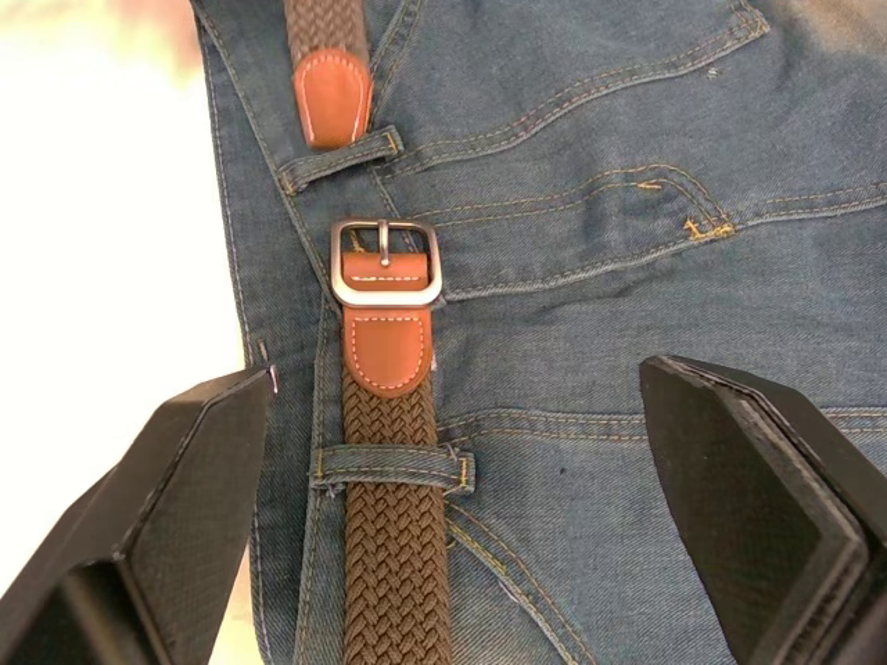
**Estimate the buckle located at x=349, y=297's real width, not how big it looks in the image.
[A] 23mm
[B] 14mm
[C] 39mm**
C

**depth of the buckle located at x=349, y=297
[A] 187mm
[B] 330mm**
A

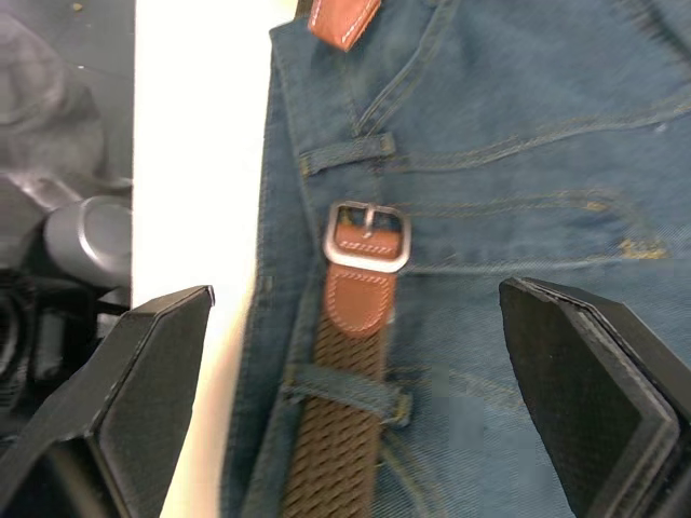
**Estimate the silver buckle located at x=337, y=256's real width, not how big it looks in the image.
[A] 24mm
[B] 61mm
[C] 38mm**
C

**depth of the silver buckle located at x=337, y=256
[A] 114mm
[B] 68mm
[C] 189mm**
C

